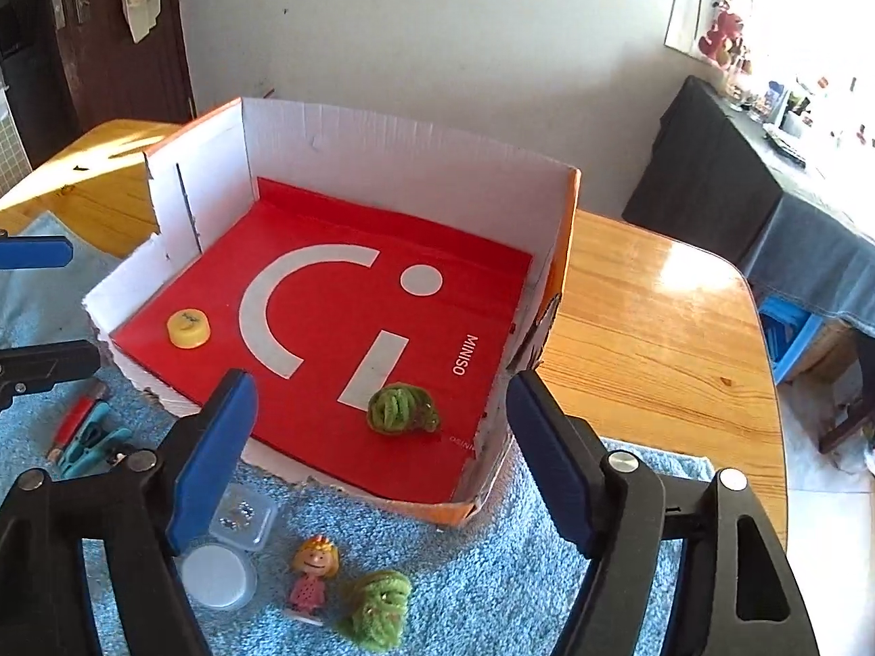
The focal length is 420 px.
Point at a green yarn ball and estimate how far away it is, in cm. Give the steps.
Pixel: (402, 409)
Edge pixels: (368, 410), (435, 406)
Size in the image = √((435 - 368)² + (410 - 406)²) = 67 px
True size ≈ 3.6 cm
Depth = focal length × true size / size in the image = 420 × 3.6 / 67 = 22.6 cm
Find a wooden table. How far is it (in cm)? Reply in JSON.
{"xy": [654, 323], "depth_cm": 29.6}
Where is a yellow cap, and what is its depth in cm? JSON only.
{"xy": [189, 328], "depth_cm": 25.9}
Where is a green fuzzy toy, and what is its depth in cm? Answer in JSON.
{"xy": [376, 605], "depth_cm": 13.9}
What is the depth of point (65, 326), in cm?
27.4
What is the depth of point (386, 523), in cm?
19.2
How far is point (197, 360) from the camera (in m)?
0.26
